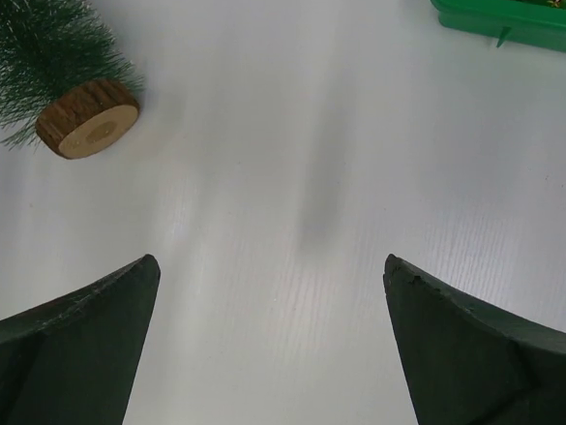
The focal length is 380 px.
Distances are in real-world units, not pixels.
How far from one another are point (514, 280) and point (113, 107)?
350 mm

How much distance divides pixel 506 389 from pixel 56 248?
1.380 feet

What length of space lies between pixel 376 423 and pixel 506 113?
278 millimetres

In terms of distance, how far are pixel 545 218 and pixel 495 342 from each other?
0.893ft

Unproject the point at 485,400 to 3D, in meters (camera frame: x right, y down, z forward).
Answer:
(0.042, 0.039, 0.079)

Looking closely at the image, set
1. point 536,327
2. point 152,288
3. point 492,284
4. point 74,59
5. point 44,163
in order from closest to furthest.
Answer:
1. point 536,327
2. point 152,288
3. point 492,284
4. point 74,59
5. point 44,163

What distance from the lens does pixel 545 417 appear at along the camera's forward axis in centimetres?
6.3

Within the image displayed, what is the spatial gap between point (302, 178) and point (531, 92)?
192 mm

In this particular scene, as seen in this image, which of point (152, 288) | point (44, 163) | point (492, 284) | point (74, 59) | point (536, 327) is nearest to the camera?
point (536, 327)

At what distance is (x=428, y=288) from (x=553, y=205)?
0.817 feet

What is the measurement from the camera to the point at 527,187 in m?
0.29

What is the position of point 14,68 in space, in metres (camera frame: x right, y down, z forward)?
(-0.232, -0.124, 0.322)

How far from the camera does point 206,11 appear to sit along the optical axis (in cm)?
34.9

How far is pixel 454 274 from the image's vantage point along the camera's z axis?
308 mm

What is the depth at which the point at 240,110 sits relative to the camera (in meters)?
0.34

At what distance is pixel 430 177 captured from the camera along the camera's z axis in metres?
0.31

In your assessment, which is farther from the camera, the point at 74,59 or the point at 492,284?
the point at 74,59

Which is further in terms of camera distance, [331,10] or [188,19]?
[188,19]

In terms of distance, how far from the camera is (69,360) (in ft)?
0.28

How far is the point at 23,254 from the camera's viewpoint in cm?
39.7

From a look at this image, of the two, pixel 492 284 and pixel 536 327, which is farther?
pixel 492 284

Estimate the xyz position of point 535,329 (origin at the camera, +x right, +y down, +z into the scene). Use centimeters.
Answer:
(5.5, 2.6, 8.2)

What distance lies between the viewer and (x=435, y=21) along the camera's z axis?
30.7 centimetres
